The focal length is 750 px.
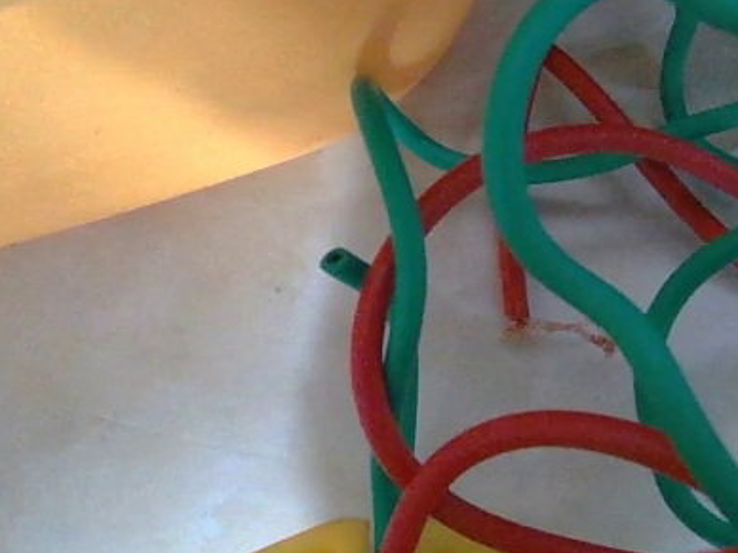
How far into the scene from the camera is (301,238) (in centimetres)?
10.8

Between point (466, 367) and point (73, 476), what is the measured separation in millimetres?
56

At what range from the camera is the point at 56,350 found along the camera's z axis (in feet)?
0.349

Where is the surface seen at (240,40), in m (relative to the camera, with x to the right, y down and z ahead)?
(-0.011, -0.021, 0.067)

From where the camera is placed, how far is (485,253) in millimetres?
106

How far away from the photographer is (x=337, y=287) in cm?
10.6

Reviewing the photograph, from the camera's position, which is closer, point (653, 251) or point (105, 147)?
point (105, 147)

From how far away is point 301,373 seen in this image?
103 mm

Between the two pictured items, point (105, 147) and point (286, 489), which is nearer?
point (105, 147)

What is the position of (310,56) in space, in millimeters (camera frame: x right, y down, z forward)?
(-6, -22, 76)

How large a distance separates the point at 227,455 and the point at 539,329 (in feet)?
0.149

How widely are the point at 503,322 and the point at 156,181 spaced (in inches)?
1.93

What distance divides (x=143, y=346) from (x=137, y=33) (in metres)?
0.056

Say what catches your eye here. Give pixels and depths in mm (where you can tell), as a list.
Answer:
- red cable (552, 438)
- green cable (660, 379)
- orange tray (122, 56): 62 mm

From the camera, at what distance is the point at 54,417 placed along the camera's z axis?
0.341 feet

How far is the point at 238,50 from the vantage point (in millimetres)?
69

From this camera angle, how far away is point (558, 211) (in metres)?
0.106
